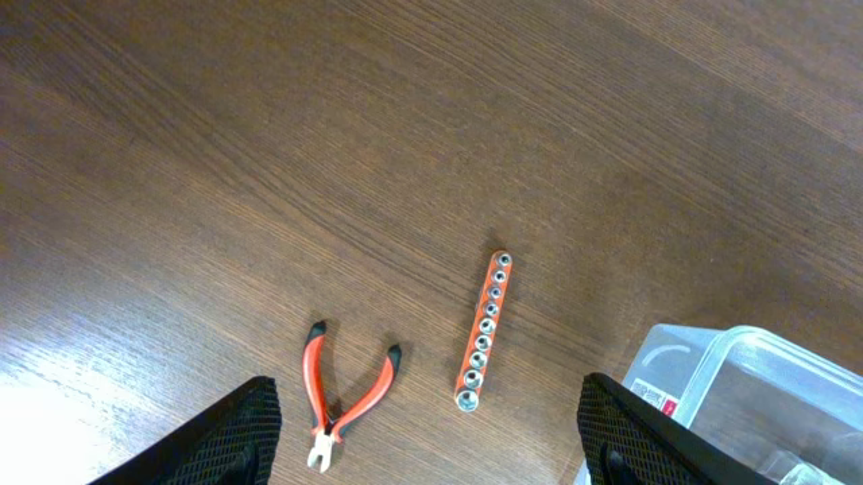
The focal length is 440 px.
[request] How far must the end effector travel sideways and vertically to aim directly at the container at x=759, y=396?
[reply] right 0.261 m, down 0.190 m
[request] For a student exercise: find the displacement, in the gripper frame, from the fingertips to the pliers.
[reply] left 0.078 m, down 0.195 m, forward 0.160 m
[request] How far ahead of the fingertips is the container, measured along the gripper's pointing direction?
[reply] 0.187 m
